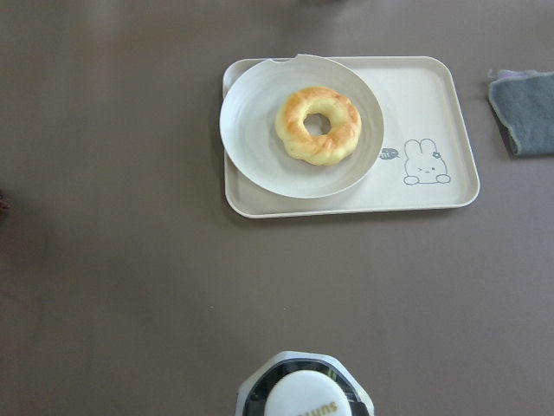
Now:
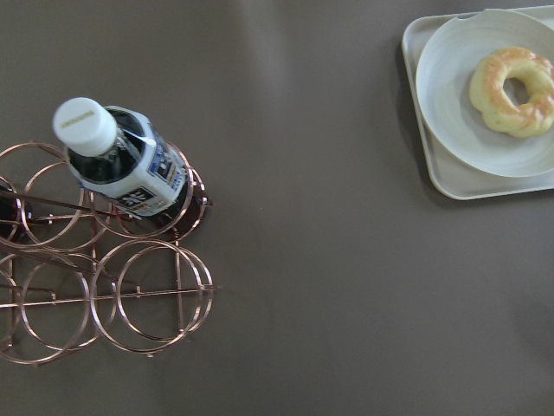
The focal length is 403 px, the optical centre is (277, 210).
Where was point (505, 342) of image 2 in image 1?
[166, 368]
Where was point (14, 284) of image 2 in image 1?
out of view
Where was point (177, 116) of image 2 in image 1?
out of view
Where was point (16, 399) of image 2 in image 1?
out of view
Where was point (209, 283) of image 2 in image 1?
out of view
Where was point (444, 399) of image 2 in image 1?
out of view
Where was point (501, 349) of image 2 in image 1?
[160, 375]
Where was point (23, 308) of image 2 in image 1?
out of view
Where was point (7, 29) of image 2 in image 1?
out of view
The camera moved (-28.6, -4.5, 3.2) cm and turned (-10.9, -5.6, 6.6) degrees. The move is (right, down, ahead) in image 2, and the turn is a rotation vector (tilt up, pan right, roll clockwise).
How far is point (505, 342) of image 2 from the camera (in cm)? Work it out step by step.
Same point in image 1: (166, 368)
Lens distortion: small
With the camera's turn undone = (166, 368) rotated by (10.9, 5.6, -6.6) degrees = (225, 291)
Disparity in x = 225 - 505 = -280 px
Pixels from centre = 225 - 277 = -52 px
Depth = (focal length * move right - pixels from centre * move ahead) / disparity = (403 * (-28.6) - (-52) * 3.2) / (-280) = (-11525.8 - (-166.4)) / (-280) = -11359.4 / (-280) = 40.6 cm
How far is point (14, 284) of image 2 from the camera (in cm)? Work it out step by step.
Same point in image 1: out of view, so can't triangulate
Estimated depth: about 43.9 cm
